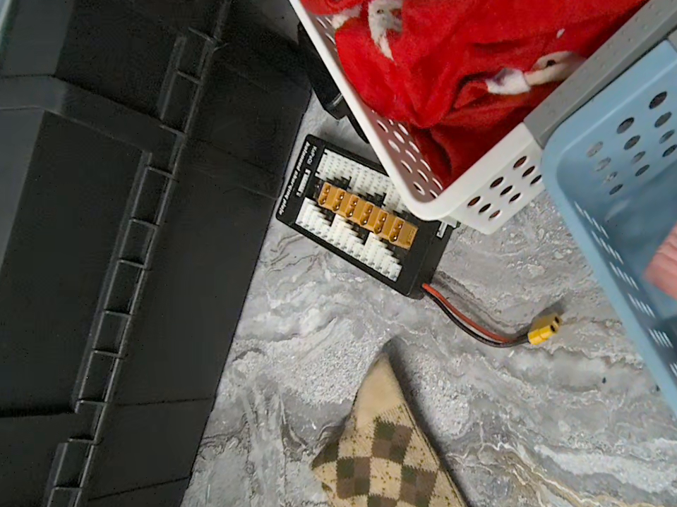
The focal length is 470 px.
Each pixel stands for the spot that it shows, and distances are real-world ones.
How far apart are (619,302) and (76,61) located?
1.001 feet

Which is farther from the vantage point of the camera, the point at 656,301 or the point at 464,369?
the point at 464,369

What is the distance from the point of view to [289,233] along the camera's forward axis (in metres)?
0.41

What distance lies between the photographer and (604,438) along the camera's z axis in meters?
0.22

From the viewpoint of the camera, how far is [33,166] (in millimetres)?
306

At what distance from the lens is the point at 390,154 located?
25.0cm

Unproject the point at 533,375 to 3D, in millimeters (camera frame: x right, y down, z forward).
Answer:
(114, 67, 256)

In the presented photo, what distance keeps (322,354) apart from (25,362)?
0.18m

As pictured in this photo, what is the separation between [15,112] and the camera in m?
0.30

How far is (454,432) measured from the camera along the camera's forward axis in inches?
11.13

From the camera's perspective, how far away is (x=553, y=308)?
25.6 centimetres

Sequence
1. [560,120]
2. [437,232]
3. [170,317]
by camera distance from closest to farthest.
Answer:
[560,120] < [437,232] < [170,317]

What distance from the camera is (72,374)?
0.34 metres

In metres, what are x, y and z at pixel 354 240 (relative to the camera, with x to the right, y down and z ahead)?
(0.014, -0.007, 0.341)

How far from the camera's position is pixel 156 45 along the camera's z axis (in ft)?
1.08

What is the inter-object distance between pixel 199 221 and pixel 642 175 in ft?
0.96

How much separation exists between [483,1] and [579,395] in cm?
19.4

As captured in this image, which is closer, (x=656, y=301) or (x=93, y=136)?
(x=656, y=301)

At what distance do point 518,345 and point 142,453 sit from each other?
30.0 centimetres

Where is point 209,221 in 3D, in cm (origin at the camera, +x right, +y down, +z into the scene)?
(-8.9, -1.9, 38.2)

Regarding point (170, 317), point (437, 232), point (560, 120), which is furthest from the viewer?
point (170, 317)

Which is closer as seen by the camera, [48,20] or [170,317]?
[48,20]

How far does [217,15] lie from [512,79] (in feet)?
0.63
